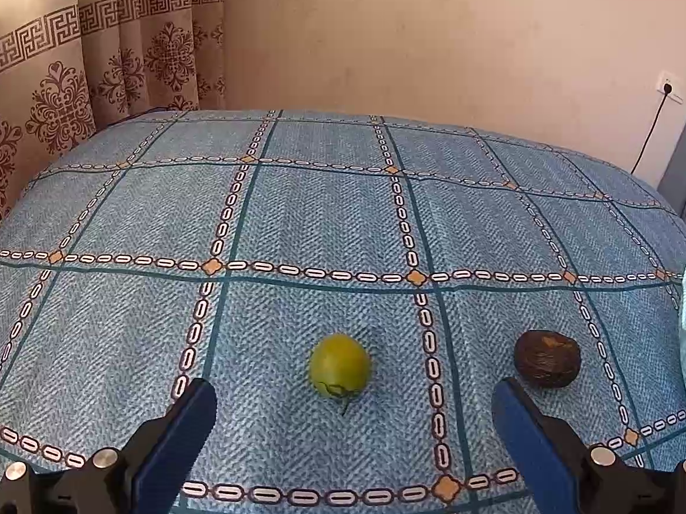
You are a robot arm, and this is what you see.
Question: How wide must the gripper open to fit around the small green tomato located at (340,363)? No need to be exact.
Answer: About 3 centimeters.

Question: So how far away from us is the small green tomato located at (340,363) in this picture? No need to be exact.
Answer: About 16 centimeters.

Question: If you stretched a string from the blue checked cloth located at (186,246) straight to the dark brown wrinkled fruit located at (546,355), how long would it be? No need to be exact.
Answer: About 23 centimeters.

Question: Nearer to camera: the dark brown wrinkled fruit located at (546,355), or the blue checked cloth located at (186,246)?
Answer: The dark brown wrinkled fruit.

